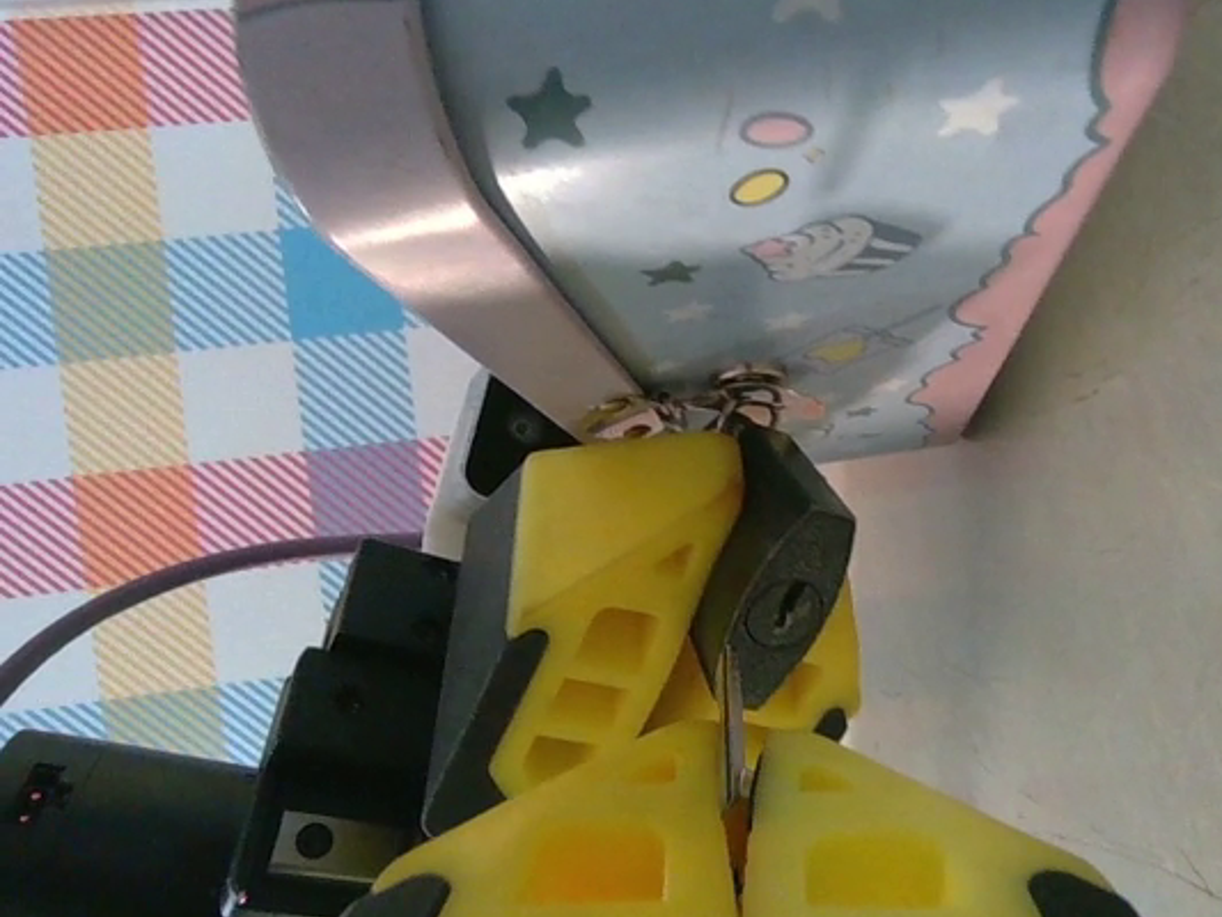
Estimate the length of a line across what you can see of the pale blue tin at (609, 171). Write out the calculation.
Real size ≈ 7.5 cm
Edge pixels: (285, 171), (1108, 171)
Size in pixels = 1108 - 285 = 823 px
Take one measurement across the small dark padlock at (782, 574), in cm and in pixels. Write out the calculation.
Real size ≈ 1.7 cm
Edge pixels: (719, 559), (840, 588)
Size in pixels = sqrt((840 - 719)^2 + (588 - 559)^2) = 124 px
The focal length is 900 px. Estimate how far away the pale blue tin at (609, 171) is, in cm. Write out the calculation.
Distance = focal length * real size / size in pixels = 900 * 7.5 / 823 = 8.2 cm
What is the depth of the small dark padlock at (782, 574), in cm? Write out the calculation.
Distance = focal length * real size / size in pixels = 900 * 1.7 / 124 = 12.3 cm
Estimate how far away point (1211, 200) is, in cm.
12.0
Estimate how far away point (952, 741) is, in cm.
25.5
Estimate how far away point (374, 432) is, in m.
0.711
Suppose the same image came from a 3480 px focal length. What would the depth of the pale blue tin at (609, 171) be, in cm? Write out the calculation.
Distance = focal length * real size / size in pixels = 3480 * 7.5 / 823 = 31.7 cm
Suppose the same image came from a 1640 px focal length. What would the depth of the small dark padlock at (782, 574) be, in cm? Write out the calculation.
Distance = focal length * real size / size in pixels = 1640 * 1.7 / 124 = 22.5 cm
